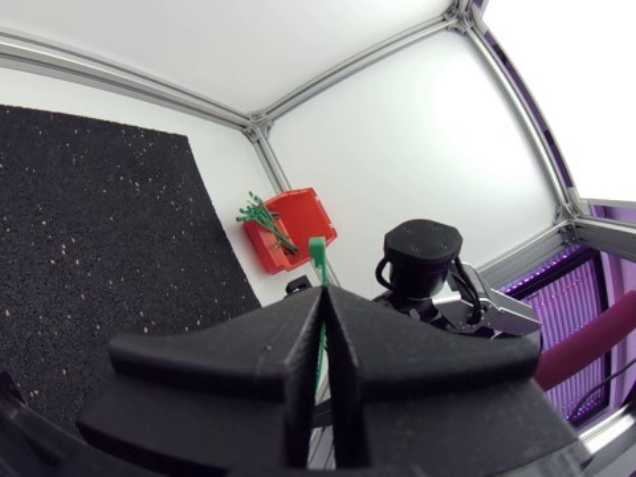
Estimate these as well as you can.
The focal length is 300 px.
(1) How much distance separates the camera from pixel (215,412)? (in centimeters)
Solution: I'd estimate 3.4 centimeters.
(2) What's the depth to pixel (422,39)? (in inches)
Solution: Approximately 28.1 inches.
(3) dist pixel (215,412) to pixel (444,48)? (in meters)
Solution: Best guess: 0.976 meters.
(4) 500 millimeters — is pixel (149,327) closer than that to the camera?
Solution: Yes
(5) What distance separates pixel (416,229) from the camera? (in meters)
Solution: 0.262 meters, roughly.
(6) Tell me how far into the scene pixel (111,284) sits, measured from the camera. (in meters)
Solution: 0.281 meters, roughly.
